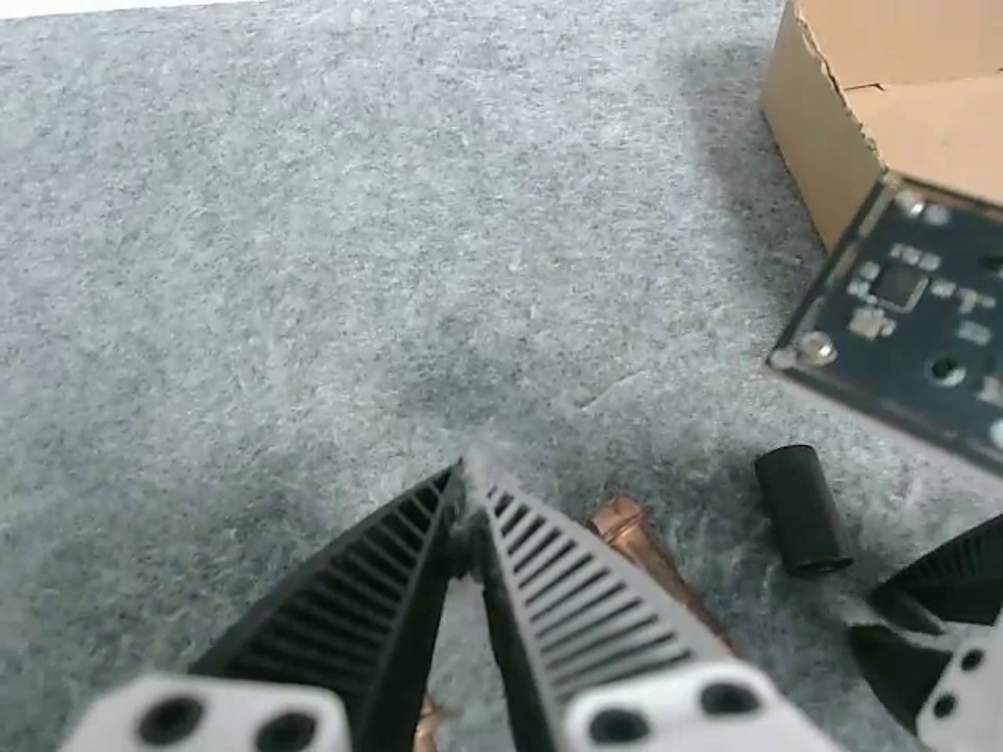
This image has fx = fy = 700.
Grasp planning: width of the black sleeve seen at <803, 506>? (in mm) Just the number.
18
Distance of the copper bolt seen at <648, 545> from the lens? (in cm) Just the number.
19.6
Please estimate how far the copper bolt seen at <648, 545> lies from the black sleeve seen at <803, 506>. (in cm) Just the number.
4.5
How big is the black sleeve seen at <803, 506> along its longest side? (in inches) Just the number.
1.4
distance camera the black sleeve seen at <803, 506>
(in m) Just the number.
0.199
